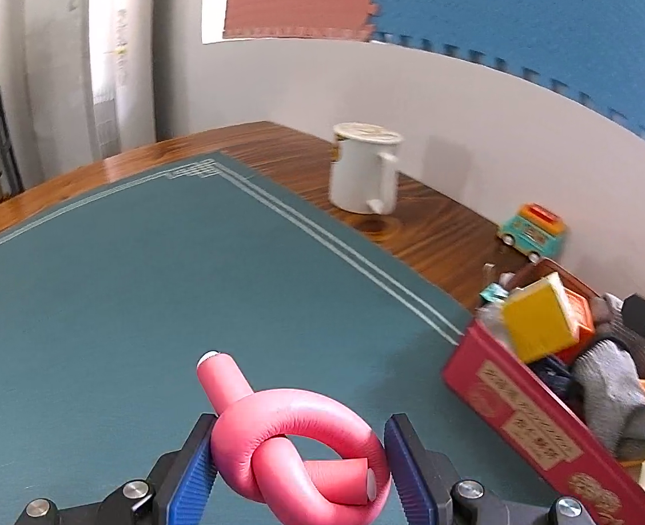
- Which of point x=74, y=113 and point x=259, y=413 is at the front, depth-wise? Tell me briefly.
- Looking at point x=74, y=113 and point x=259, y=413, what sits nearer the lens is point x=259, y=413.
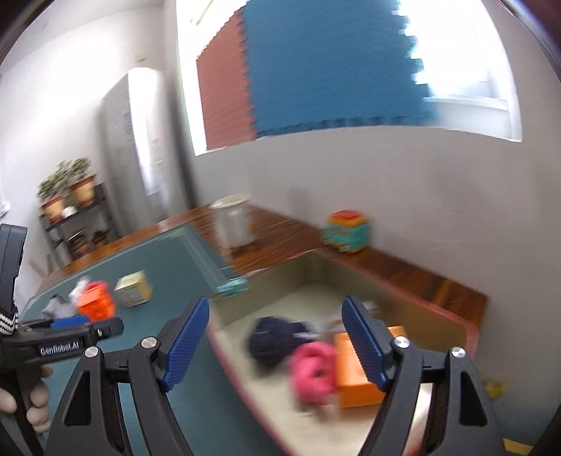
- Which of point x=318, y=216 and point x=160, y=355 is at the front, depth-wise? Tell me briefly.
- Looking at point x=318, y=216 and point x=160, y=355, what sits nearer the lens is point x=160, y=355.
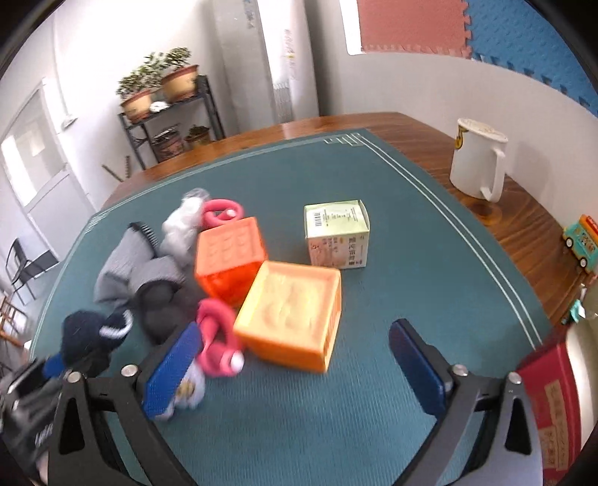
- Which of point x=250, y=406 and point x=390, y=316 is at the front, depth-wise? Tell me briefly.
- Looking at point x=250, y=406 and point x=390, y=316, what sits nearer the lens is point x=250, y=406.
